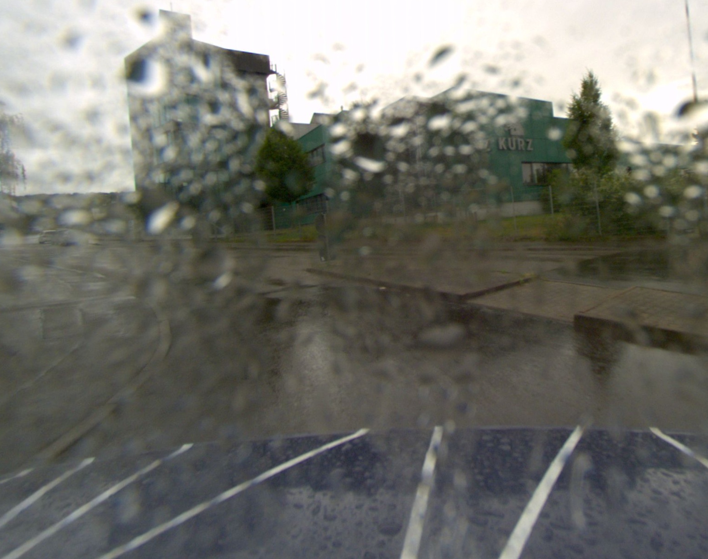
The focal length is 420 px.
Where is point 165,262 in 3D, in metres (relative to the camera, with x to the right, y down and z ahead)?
(-7.60, -0.84, 19.69)

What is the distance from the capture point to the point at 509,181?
78.3 ft

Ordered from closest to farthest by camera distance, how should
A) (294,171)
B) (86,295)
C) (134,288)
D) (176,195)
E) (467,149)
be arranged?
1. (86,295)
2. (134,288)
3. (467,149)
4. (294,171)
5. (176,195)

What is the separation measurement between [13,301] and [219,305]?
4.34m

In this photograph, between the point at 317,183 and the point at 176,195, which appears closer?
the point at 317,183

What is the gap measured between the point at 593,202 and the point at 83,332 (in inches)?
606

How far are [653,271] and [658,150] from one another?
33020 mm

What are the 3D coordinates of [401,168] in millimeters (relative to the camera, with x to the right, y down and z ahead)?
(2840, -6384, 23837)

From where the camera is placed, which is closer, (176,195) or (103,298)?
(103,298)

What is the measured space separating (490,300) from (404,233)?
14242 millimetres

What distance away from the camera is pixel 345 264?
1377 centimetres

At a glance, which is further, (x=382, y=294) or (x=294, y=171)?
(x=294, y=171)

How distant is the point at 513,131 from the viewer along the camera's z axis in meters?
23.7

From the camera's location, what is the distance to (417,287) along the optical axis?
8.53 m

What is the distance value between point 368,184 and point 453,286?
50.8ft

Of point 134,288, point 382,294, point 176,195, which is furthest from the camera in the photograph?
point 176,195

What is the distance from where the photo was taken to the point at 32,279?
14791 mm

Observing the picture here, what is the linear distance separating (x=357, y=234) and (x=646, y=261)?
43.1 feet

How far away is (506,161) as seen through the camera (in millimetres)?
23697

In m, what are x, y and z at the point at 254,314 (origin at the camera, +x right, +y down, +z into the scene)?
(-1.60, 0.56, 7.86)

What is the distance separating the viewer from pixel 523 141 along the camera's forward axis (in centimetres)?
2404

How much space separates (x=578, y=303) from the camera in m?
6.48

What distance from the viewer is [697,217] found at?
525 inches
